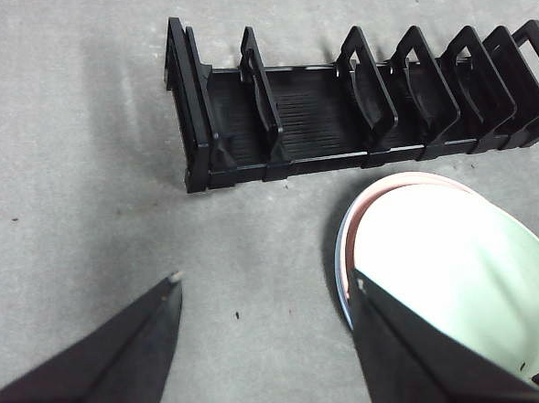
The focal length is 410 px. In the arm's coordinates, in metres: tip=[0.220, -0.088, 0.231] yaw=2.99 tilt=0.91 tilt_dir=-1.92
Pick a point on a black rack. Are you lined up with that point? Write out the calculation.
Black rack: at (255, 121)
Spot straight below the gripper: (199, 368)
Gap right in the picture ~ 0.035 m
Gap up in the picture ~ 0.213 m
Picture right, in the arm's axes = (cos(yaw), sin(yaw)) = (cos(2.99), sin(2.99)) = (-0.989, 0.151)
Picture up, in the arm's axes = (-sin(yaw), cos(yaw)) = (-0.151, -0.989)
Move = gap right * picture right + gap up * picture up = 0.035 * (-0.989, 0.151) + 0.213 * (-0.151, -0.989) = (-0.067, -0.205) m
Goal = tip + move = (0.220, -0.088) + (-0.067, -0.205) = (0.153, -0.293) m
Distance to move = sqrt((-0.067)**2 + (-0.205)**2) = 0.216 m
Lined up (within 0.02 m)? 0.216 >= 0.02, so no
